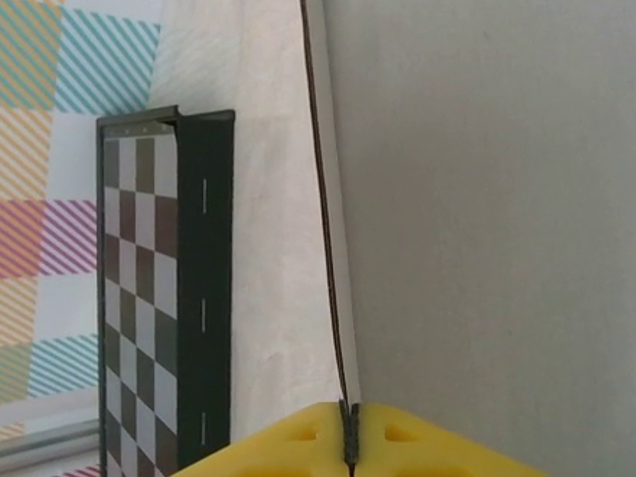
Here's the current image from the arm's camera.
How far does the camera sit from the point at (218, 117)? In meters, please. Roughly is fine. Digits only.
0.38
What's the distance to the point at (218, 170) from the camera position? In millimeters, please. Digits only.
379
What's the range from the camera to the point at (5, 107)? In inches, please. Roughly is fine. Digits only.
18
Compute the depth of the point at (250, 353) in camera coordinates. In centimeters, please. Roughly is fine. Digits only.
38
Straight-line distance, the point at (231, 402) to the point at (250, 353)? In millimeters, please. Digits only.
49
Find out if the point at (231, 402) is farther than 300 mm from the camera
Yes.
